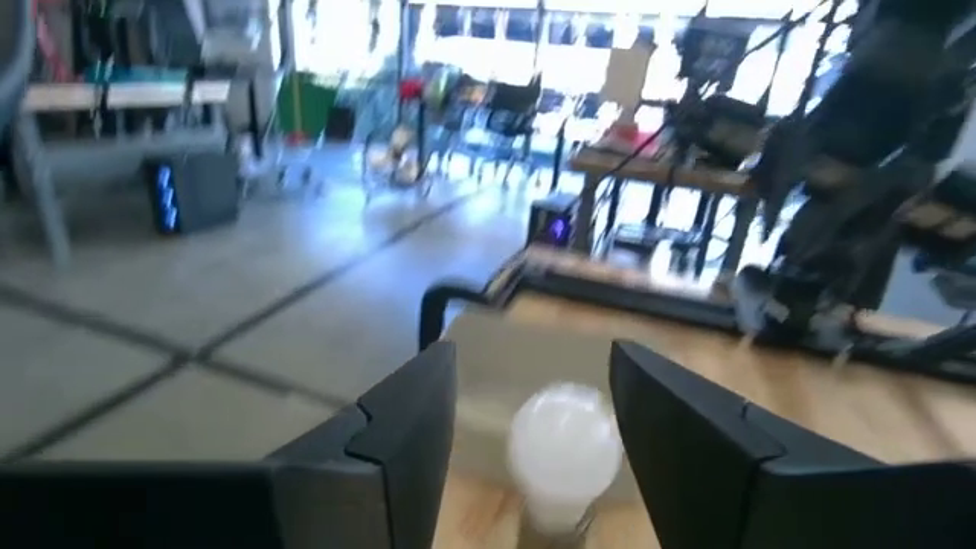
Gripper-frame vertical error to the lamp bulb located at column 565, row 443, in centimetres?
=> You'd move 10.1 centimetres down.
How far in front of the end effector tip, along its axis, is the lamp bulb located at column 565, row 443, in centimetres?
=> Still 10.2 centimetres.
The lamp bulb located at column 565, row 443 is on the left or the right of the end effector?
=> It's right for the lamp bulb located at column 565, row 443.
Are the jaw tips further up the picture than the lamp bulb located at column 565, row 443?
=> Yes.
